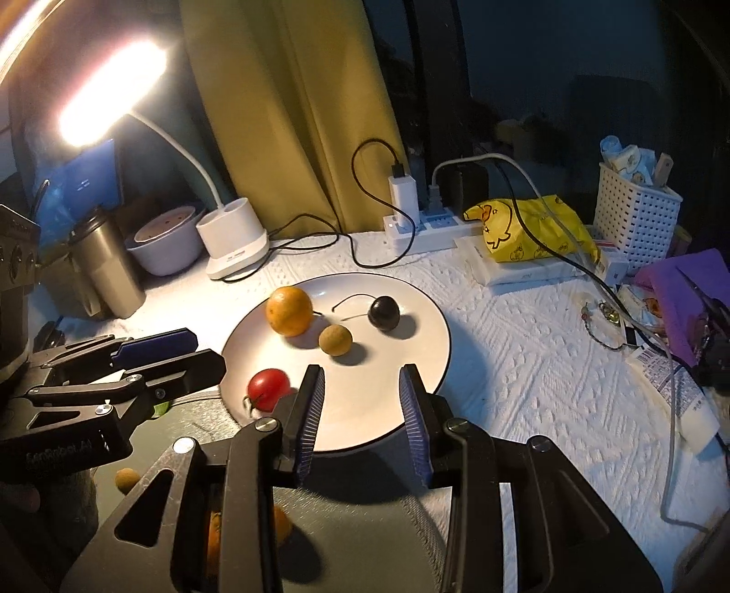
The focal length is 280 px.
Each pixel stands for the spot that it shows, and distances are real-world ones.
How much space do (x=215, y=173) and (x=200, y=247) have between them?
128mm

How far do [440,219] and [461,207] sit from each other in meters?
0.03

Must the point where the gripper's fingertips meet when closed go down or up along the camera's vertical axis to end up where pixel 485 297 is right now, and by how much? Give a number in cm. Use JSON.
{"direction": "up", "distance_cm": 3.7}

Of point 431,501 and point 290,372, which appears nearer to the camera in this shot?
point 431,501

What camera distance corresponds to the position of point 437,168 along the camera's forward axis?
1.008 ft

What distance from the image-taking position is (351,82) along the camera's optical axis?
249 millimetres

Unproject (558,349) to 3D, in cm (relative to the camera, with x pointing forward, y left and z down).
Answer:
(19.0, -16.4, 4.3)

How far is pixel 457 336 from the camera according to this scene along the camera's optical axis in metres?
0.23

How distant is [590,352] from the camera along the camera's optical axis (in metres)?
0.18

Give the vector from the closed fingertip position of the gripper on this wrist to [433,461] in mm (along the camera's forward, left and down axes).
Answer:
(-62, -19, 9)

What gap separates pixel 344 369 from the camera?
21.1 centimetres

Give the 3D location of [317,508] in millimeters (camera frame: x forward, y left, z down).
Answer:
(133, 26, 126)

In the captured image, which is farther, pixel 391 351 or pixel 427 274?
pixel 427 274

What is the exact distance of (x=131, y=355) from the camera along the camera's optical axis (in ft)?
0.41

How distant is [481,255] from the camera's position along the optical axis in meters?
0.28

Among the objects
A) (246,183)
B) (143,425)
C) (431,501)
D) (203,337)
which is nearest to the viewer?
(431,501)

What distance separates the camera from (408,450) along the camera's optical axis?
158 mm

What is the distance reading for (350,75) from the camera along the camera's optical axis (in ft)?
0.79

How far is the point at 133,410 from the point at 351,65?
0.34 meters

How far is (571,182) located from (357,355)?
1.631 ft

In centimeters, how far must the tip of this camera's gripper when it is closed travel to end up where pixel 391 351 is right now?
9.2

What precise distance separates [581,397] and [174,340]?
0.935 feet

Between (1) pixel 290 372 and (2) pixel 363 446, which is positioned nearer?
(2) pixel 363 446

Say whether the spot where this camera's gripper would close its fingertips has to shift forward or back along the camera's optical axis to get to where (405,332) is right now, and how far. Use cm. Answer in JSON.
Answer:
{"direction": "forward", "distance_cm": 10.0}

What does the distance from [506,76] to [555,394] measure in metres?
0.42

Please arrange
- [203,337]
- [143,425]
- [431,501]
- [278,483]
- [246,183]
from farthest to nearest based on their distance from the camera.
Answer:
[246,183], [203,337], [143,425], [431,501], [278,483]

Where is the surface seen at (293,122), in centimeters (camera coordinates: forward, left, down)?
(29.6, 8.5, -22.1)
